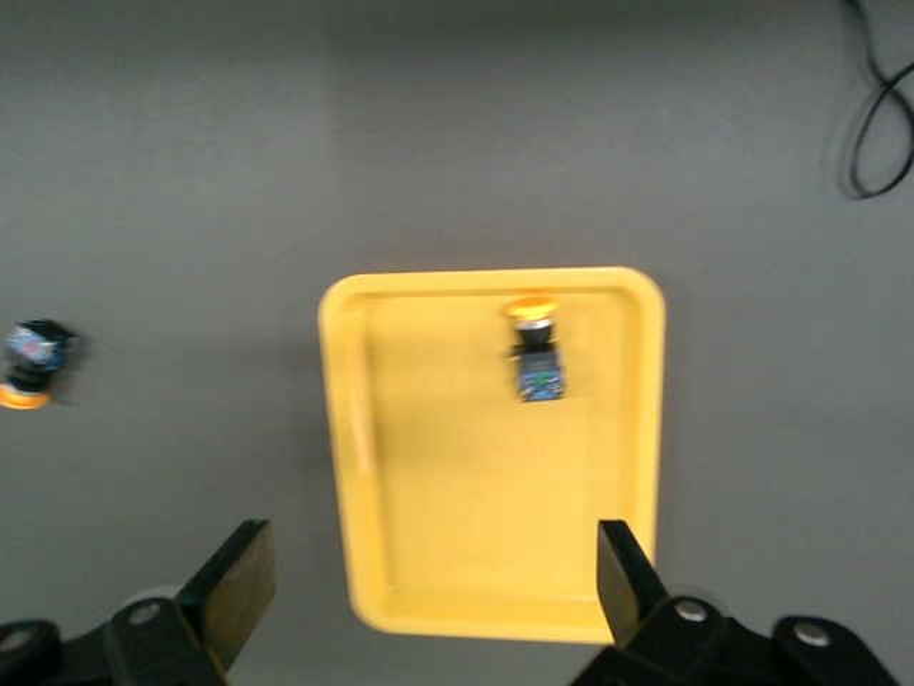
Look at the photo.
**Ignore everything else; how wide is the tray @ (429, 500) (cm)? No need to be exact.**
27 cm.

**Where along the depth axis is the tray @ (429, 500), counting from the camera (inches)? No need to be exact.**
20 in.

